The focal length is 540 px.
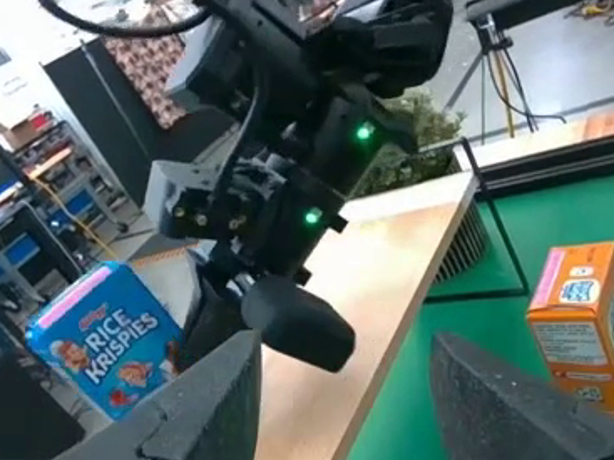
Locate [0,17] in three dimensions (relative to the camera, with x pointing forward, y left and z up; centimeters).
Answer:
(465.7, 262.7, 181.9)

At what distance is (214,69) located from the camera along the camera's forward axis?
0.940ft

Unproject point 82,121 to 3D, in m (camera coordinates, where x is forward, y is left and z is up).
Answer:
(4.946, 2.049, 0.989)

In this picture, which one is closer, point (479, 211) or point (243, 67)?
point (243, 67)

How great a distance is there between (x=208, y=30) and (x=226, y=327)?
17.3 cm

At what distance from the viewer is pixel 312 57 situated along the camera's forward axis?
1.044 ft

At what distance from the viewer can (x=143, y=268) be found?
3.831 m

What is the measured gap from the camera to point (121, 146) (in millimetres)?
5159

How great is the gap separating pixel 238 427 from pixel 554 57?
12.592ft

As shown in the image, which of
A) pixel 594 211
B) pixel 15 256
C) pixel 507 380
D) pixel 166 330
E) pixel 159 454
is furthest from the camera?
pixel 15 256

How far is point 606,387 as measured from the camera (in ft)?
1.129

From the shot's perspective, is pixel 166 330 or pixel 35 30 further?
pixel 35 30

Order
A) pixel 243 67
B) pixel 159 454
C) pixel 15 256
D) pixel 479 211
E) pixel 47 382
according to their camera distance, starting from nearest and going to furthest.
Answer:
pixel 159 454 < pixel 243 67 < pixel 479 211 < pixel 47 382 < pixel 15 256

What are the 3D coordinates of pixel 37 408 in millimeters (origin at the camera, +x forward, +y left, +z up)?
(2305, 1185, -785)

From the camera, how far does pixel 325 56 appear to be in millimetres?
322

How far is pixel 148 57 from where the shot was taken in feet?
17.737

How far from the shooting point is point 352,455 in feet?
1.574

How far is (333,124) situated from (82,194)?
15.701ft

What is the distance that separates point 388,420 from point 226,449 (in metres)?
0.454

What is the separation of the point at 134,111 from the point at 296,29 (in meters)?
5.312

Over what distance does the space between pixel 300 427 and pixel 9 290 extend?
4.394 metres

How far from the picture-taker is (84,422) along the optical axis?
2.546m

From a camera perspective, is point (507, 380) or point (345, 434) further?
point (345, 434)
